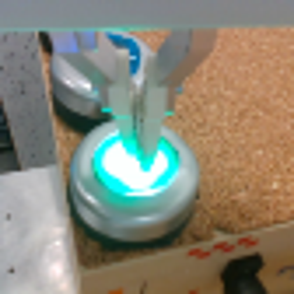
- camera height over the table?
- 7.5 inches
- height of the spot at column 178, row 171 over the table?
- 1.5 inches
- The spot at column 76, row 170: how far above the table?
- 1.4 inches
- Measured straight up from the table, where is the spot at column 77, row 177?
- 1.3 inches
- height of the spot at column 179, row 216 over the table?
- 1.0 inches
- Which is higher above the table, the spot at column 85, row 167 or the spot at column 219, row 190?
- the spot at column 85, row 167
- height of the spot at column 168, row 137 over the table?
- 1.5 inches
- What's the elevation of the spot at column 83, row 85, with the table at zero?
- 1.5 inches
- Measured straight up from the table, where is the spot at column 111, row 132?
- 1.5 inches
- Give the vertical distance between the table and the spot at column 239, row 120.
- 0.0 inches
